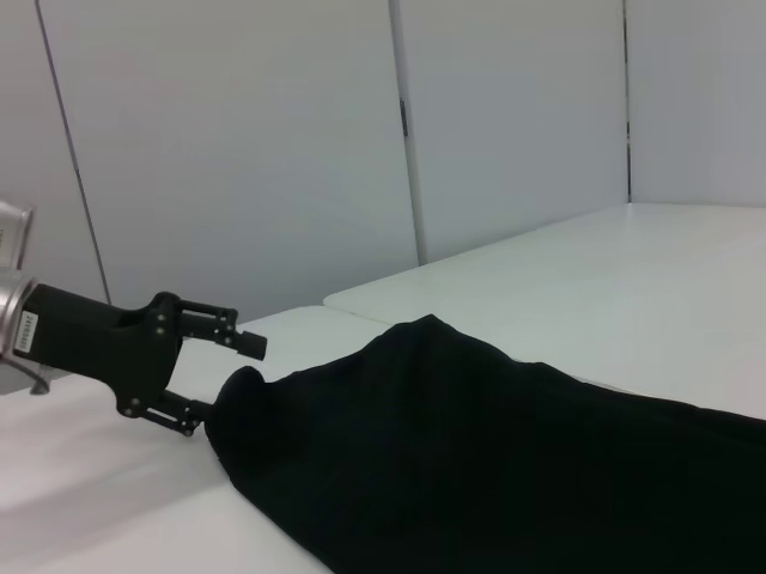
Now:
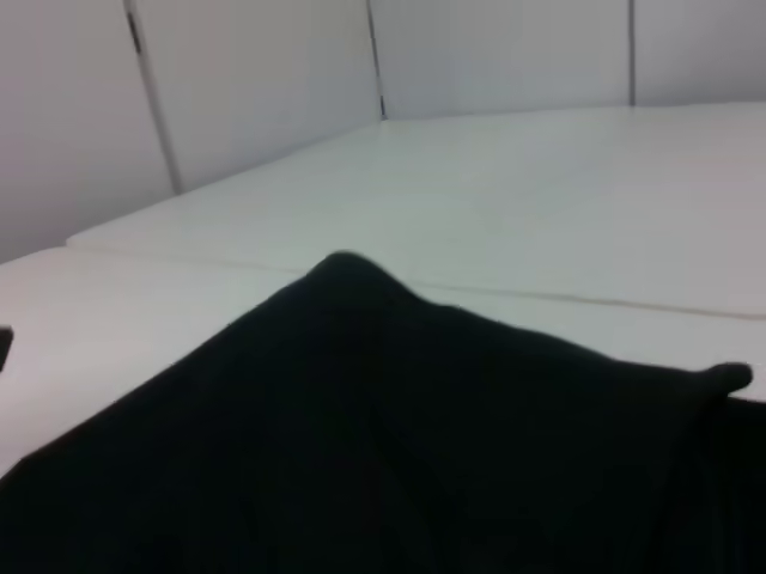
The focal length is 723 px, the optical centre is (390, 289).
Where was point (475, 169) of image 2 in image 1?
[733, 275]
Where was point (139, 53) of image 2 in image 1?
[406, 136]
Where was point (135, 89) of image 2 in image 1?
[398, 168]
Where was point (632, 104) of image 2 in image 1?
out of view
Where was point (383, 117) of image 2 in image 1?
[628, 201]
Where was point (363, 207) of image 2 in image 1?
[606, 305]
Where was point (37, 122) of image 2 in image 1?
[313, 194]
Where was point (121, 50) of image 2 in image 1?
[390, 133]
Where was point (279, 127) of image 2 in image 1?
[522, 206]
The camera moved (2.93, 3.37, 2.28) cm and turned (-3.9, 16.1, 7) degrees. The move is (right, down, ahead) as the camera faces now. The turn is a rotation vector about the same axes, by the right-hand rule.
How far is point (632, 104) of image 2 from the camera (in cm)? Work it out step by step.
In image 1: out of view, so can't triangulate
Depth by eye ≈ 92.0 cm
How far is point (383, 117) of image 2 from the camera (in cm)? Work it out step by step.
In image 1: (628, 201)
Lens distortion: small
Corrected for the turn = (628, 201) rotated by (3.9, -16.1, -7) degrees = (404, 141)
Disparity in y = 141 − 117 = 24 px
Pixels from centre = 141 − 289 = -148 px
Depth = (focal length × move down − pixels from centre × move ahead) / disparity = (723 × 3.37 − (-148) × 2.28) / 24 = (2436.51 − (-337.44)) / 24 = 2773.95 / 24 = 115.6 cm
